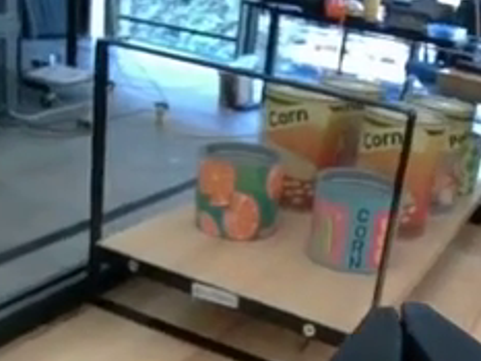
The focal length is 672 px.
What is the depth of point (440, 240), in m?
0.561
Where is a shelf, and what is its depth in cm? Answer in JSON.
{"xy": [160, 248], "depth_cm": 45.5}
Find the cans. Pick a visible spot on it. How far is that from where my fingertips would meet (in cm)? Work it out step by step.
Where the fingertips would meet: at (397, 334), depth ≈ 11.0 cm
Cans: at (339, 180), depth ≈ 48.6 cm
Ahead = object depth - fingertip depth = 48.6 - 11.0 = 37.6 cm
Right of the fingertips ≈ -0.7 cm
Down from the fingertips ≈ -4.5 cm
Total distance = sqrt(ahead^2 + right^2 + down^2) = sqrt(37.6^2 + (-0.7)^2 + (-4.5)^2) = 37.9 cm
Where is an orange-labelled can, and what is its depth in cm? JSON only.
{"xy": [240, 190], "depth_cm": 47.8}
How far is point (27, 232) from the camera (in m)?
2.303
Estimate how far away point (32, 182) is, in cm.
272.4
